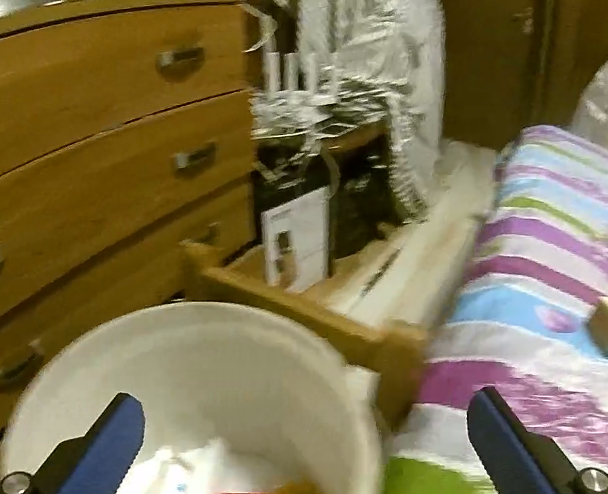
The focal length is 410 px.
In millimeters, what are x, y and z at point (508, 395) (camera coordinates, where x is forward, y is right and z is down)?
(270, 158, 111)

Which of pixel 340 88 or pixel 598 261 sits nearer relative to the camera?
pixel 598 261

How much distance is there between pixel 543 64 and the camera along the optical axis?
1837 millimetres

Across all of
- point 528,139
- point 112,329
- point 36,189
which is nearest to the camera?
point 112,329

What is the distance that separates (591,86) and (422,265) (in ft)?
4.43

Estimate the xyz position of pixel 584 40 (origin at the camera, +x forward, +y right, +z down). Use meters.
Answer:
(1.481, 1.371, -1.072)

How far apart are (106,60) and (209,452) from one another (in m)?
0.55

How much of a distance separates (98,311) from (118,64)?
16.32 inches

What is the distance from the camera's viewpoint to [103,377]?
0.967 feet

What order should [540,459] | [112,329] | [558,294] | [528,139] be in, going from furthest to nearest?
1. [528,139]
2. [558,294]
3. [112,329]
4. [540,459]

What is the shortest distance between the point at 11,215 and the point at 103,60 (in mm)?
259

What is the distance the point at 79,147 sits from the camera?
52.3 centimetres

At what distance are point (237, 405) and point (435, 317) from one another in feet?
2.90

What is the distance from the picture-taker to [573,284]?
1.314ft

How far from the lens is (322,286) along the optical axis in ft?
4.02

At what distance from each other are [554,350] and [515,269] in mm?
132

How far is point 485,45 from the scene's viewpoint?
84.30 inches

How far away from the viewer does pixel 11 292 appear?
18.68 inches

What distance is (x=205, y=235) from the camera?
839 mm

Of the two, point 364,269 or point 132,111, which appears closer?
point 132,111

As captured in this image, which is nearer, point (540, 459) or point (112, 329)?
point (540, 459)

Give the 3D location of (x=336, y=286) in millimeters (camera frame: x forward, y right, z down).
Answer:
(1228, 100, 118)

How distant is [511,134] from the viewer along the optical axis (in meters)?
2.33
